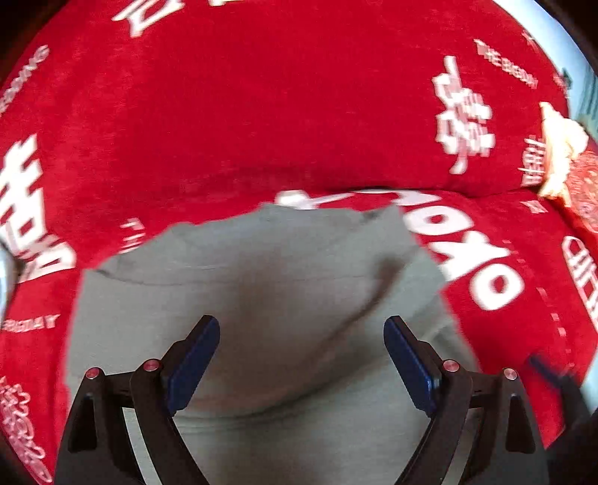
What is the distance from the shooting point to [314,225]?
27.2 centimetres

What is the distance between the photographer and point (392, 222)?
245 millimetres

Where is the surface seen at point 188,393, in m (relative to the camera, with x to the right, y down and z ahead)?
(-0.044, 0.054, 0.070)

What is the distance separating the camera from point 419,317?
18.7 centimetres

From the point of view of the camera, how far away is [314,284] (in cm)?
21.9

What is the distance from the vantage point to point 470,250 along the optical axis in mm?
258

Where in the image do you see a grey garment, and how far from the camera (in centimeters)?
(269,299), 21.0 centimeters

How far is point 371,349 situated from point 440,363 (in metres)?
0.108

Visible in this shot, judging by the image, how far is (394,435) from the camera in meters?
0.125

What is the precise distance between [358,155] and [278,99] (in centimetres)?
12.1

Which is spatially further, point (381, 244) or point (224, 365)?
point (381, 244)

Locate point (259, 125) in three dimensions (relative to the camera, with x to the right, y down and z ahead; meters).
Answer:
(-0.046, -0.143, 0.224)

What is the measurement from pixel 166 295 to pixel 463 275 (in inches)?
13.39

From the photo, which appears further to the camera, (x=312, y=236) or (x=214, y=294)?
(x=312, y=236)

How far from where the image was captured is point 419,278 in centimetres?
21.5

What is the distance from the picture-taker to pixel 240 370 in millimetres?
164

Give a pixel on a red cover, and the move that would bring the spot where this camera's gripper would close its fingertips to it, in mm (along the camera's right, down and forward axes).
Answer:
[261,105], offset (-43, -199, 80)

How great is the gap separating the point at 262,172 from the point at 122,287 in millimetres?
226

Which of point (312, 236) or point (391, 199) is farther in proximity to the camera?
point (391, 199)
